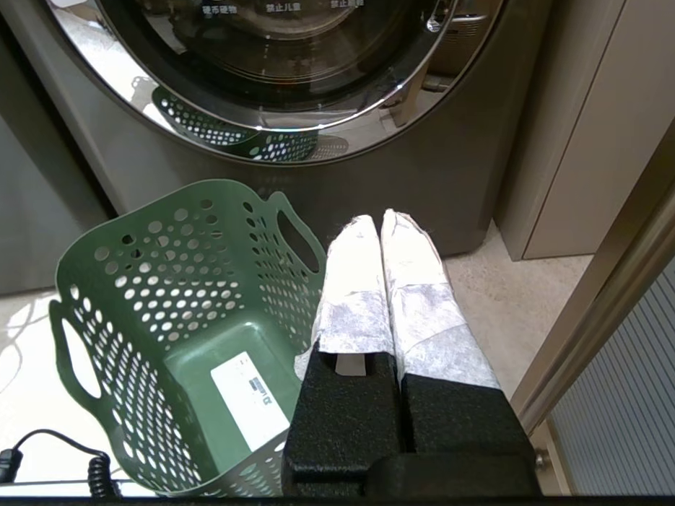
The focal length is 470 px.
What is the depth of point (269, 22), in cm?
53.1
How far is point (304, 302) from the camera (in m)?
0.639
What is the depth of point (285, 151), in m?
0.652
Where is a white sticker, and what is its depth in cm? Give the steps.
Pixel: (252, 400)
Opposite edges: (229, 412), (269, 389)
Apparent size = √((269 − 229)² + (412 − 389)²) = 46 px
True size ≈ 6.9 cm
Distance from the camera = focal length × true size / apparent size = 470 × 6.9 / 46 = 70.5 cm
